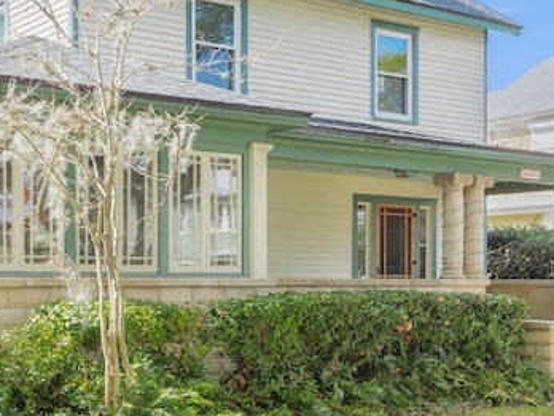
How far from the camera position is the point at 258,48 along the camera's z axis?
15056 millimetres

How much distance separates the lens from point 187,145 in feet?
31.9

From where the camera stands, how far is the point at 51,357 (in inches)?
333

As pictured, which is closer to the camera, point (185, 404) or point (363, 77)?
point (185, 404)

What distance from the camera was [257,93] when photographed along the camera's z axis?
15135 millimetres

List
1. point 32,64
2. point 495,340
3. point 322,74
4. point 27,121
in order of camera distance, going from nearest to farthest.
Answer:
point 27,121, point 32,64, point 495,340, point 322,74

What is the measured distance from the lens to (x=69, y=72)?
10339 mm

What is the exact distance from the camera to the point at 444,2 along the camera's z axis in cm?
1780

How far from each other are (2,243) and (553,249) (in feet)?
39.9

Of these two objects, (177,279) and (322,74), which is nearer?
(177,279)

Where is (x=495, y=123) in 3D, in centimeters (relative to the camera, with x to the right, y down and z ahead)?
(682, -265, 3059)

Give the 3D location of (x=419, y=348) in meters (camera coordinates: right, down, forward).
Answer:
(1.69, 1.67, 11.79)

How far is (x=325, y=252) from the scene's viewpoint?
16.9 metres

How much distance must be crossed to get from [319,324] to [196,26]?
231 inches

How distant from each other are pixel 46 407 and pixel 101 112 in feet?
8.70

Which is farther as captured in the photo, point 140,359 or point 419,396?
point 419,396

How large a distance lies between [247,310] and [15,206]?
259 cm

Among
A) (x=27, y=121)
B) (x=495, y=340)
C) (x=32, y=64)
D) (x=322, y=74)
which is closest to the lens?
(x=27, y=121)

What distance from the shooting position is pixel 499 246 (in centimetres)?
1955

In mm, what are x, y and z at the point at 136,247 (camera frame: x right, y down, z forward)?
(-1583, 448, 10776)

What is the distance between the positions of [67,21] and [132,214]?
3291 millimetres

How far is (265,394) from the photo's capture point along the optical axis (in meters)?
10.0

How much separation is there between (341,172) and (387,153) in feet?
7.92
